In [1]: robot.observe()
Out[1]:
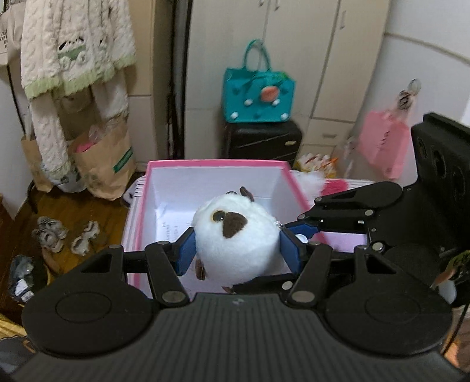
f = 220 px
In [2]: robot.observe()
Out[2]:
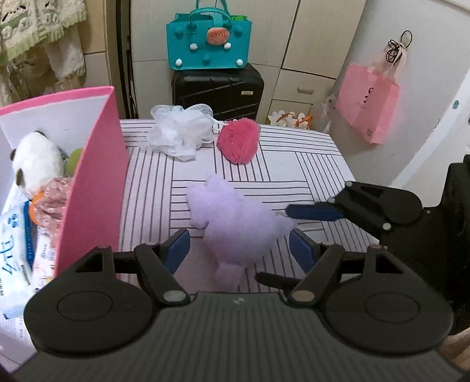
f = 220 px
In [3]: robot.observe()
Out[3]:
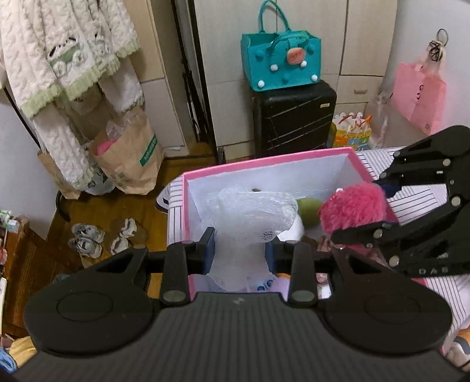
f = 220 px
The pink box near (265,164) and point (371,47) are 1122 millimetres apart.
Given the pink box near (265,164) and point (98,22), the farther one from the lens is point (98,22).
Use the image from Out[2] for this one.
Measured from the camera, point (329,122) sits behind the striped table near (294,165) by 757 millimetres.
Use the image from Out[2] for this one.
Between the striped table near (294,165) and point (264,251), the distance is 159 millimetres.
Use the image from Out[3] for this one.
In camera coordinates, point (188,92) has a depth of 1164 millimetres.
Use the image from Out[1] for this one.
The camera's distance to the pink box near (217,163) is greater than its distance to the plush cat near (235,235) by 177 millimetres.
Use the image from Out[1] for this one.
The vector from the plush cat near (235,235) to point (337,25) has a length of 1167 millimetres.
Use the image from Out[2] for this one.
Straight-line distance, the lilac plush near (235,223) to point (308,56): 1029 millimetres.
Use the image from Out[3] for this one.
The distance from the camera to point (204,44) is 757 millimetres.
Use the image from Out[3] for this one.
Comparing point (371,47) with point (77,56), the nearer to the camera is point (77,56).
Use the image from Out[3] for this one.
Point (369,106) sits 1097 millimetres from the camera.
